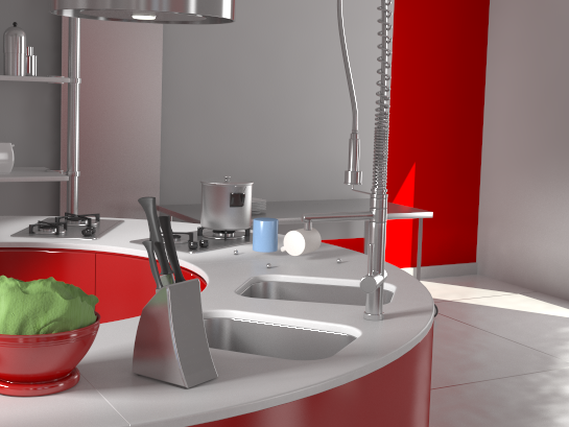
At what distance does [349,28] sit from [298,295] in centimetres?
382

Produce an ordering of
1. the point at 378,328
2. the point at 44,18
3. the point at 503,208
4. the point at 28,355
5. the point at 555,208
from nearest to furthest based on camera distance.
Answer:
the point at 28,355, the point at 378,328, the point at 44,18, the point at 555,208, the point at 503,208

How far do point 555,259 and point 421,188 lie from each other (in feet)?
3.70

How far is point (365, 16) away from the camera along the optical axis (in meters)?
6.24

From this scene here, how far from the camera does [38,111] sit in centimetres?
532

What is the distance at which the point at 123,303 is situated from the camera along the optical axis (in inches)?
122

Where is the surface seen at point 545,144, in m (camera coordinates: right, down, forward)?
(1.89, -0.50, 6.62)

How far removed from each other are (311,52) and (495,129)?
1816 millimetres

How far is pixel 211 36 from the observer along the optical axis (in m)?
5.74

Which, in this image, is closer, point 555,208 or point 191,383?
point 191,383

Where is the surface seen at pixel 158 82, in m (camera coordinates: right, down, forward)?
(-0.76, -0.78, 5.55)

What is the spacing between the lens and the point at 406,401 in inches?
80.2

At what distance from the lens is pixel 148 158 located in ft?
18.3

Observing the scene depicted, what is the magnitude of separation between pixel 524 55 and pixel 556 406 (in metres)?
3.27

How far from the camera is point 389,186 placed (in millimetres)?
6878

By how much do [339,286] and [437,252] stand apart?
462 centimetres

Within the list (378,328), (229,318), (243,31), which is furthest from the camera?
(243,31)

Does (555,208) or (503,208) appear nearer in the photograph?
(555,208)

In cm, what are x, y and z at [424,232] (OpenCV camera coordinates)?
(108, 14, 709)

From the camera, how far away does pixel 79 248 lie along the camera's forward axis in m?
3.12

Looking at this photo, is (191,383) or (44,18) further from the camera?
(44,18)

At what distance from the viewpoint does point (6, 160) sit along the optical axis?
15.9ft

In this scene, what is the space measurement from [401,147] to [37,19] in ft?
9.40
